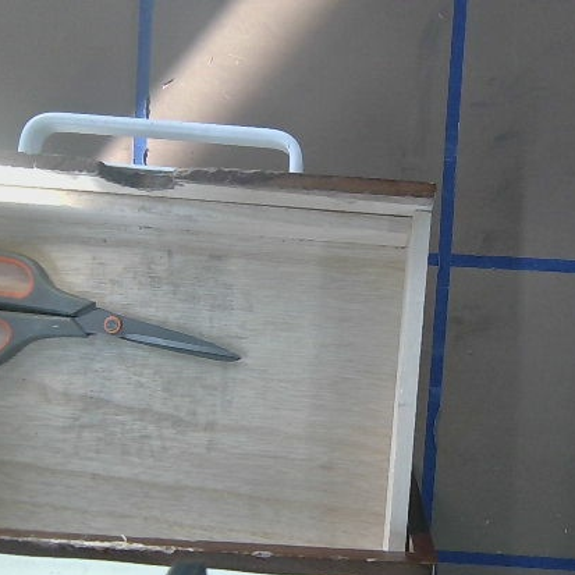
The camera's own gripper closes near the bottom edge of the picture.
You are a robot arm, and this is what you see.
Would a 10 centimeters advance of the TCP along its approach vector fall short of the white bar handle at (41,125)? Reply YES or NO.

YES

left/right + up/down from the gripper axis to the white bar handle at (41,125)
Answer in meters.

Left: 0.192 meters, up: 0.156 meters

